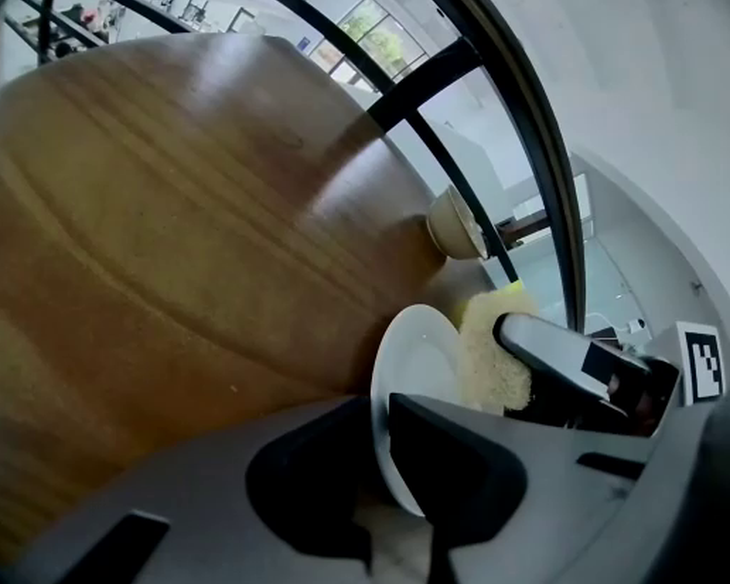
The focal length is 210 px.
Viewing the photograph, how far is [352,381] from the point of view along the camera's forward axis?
11.1 centimetres

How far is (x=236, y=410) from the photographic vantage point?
0.223 feet

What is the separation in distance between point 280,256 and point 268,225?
0.72 inches

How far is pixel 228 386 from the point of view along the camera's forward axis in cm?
6.9

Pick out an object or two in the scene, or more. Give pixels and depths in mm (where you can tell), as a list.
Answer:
- brown table (140, 243)
- white plate (409, 371): 140 mm
- scrubber (490, 352): 131 mm

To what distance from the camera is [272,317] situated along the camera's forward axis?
9.2 cm

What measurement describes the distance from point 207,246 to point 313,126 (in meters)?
0.155

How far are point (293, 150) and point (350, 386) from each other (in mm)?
160

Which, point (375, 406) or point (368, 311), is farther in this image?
point (368, 311)

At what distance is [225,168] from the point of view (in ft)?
0.307

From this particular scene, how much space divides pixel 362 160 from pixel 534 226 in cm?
250.1

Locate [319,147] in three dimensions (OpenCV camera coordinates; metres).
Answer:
(-0.039, -0.120, 0.158)

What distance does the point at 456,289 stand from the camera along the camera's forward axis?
280 millimetres

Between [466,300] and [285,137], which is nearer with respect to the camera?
[285,137]

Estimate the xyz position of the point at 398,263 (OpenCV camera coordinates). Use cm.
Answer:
(2.9, -2.5, 18.5)

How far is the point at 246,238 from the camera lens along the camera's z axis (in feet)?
0.307

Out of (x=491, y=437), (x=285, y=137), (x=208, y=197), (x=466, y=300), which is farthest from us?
(x=466, y=300)

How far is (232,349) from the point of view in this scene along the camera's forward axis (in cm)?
7.5
